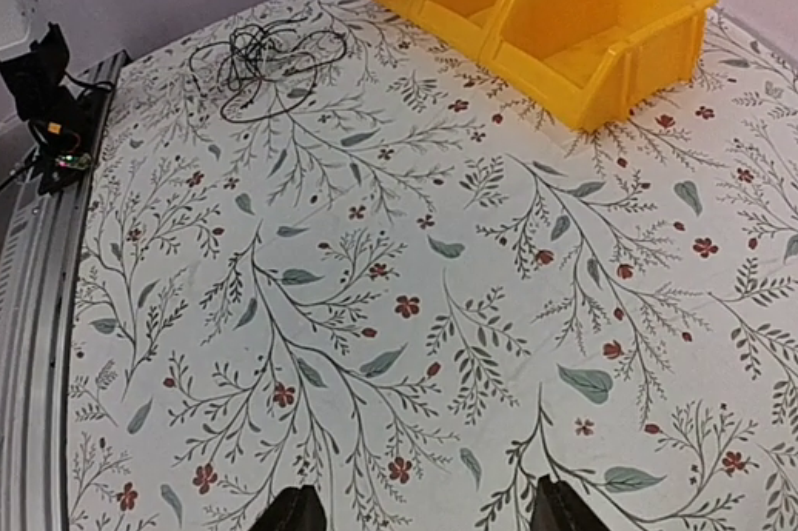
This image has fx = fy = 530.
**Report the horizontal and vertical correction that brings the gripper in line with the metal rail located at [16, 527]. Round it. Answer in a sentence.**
The offset is 12 inches to the left and 9 inches down.

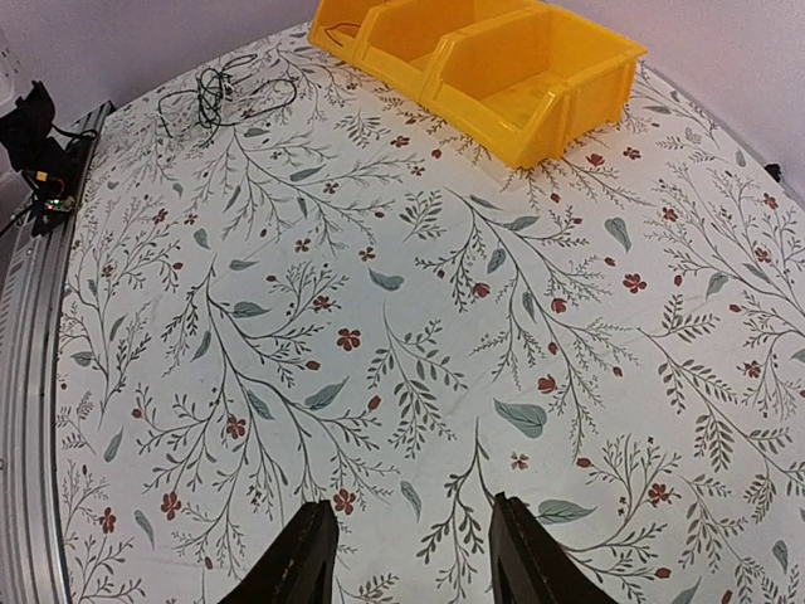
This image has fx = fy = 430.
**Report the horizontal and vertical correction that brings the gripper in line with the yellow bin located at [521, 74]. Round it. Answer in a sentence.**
The offset is 5 inches to the right and 5 inches up.

